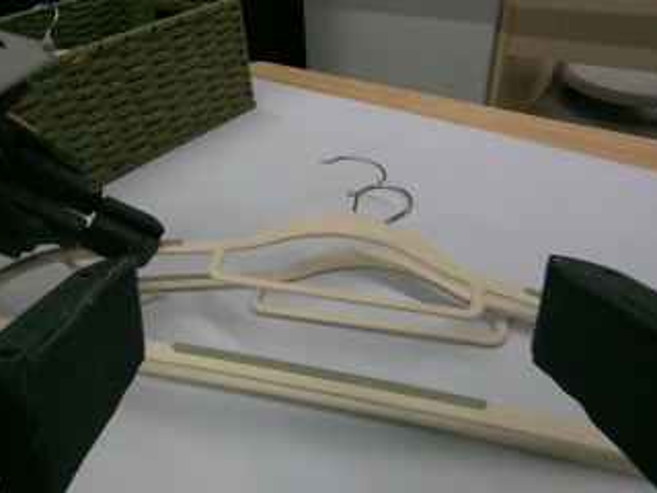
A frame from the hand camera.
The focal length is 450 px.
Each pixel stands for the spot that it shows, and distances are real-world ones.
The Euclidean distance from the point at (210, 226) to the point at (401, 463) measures 22.7 centimetres.
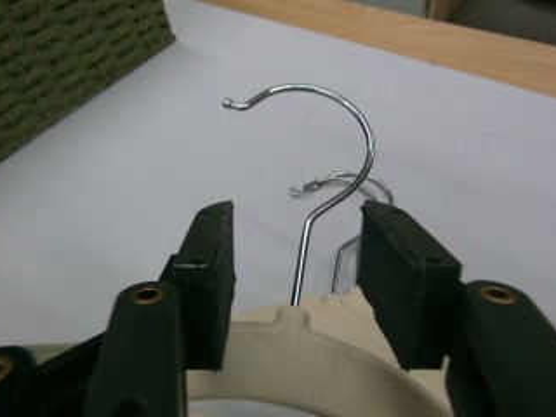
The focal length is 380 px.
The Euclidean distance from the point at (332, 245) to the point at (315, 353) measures 12.3 centimetres.
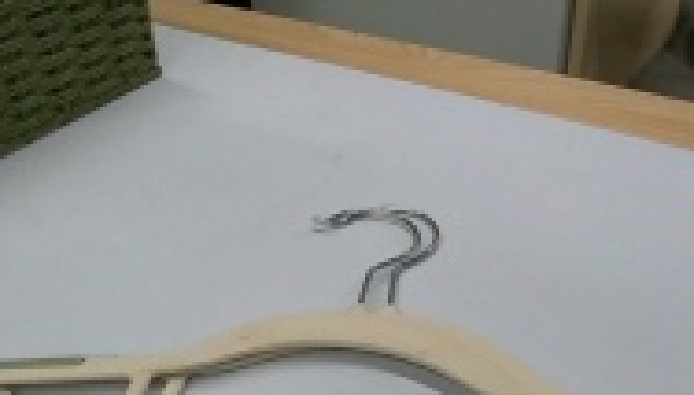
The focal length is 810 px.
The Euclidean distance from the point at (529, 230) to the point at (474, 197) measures 3.7 centimetres.
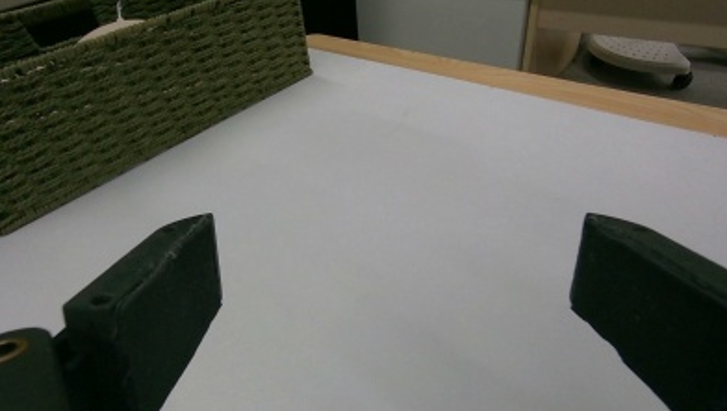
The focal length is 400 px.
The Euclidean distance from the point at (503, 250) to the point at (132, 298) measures 24.0 centimetres.
